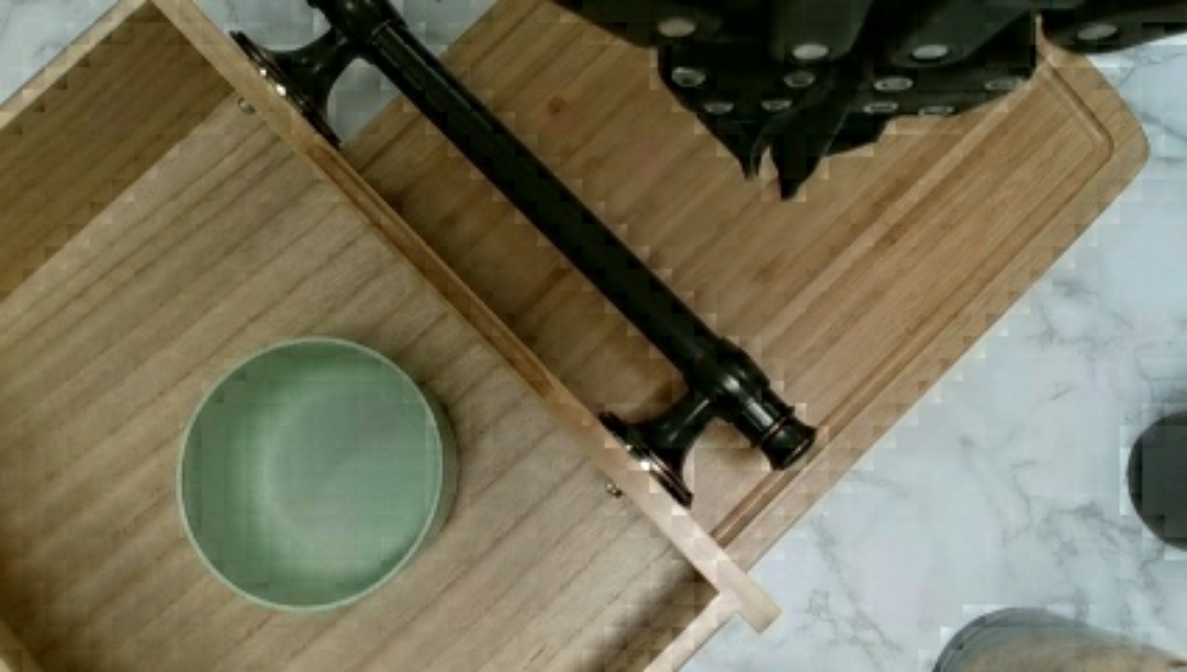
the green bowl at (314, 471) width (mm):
115
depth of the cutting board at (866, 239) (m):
0.435
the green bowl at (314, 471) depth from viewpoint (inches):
15.9
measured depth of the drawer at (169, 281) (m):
0.428
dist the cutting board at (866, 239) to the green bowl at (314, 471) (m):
0.291
